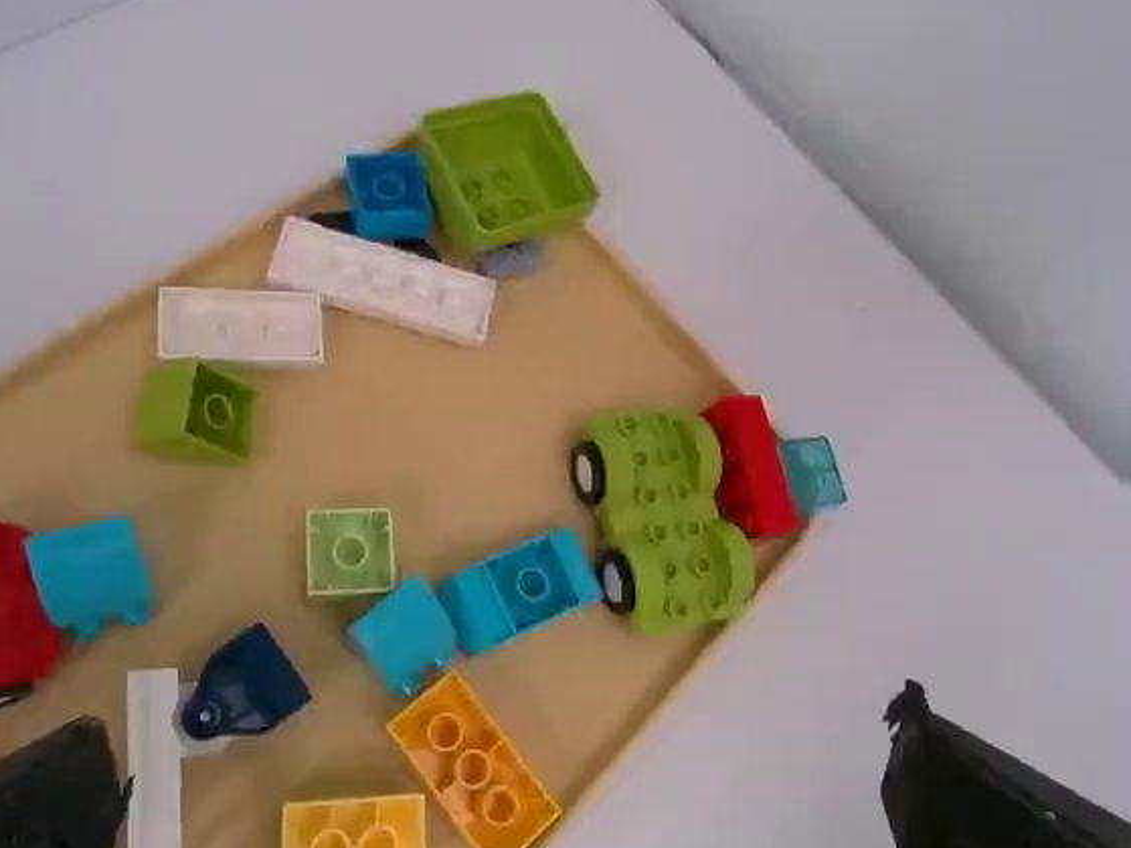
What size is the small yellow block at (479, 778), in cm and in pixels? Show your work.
Real size ≈ 6.5 cm
Edges: (419, 697), (529, 845)
Size in pixels = √((529 - 419)² + (845 - 697)²) = 184 px
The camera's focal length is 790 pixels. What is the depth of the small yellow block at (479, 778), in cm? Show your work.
Distance from the camera = focal length × real size / size in pixels = 790 × 6.5 / 184 = 27.9 cm
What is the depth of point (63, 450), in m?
0.300
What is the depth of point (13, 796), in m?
0.075
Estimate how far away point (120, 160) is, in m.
0.350
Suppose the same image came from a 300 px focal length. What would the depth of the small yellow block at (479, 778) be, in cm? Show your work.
Distance from the camera = focal length × real size / size in pixels = 300 × 6.5 / 184 = 10.6 cm
